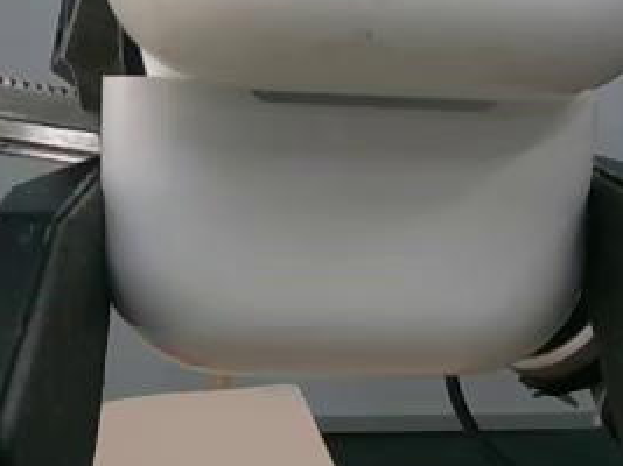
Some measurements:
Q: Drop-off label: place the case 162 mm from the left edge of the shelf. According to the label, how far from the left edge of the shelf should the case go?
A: 162 mm
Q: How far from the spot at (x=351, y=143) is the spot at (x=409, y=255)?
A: About 0.012 m.
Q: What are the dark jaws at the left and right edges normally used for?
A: They are used to grip and hold objects.
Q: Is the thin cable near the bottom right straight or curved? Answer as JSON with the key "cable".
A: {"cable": "curved"}
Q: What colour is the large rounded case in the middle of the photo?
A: White
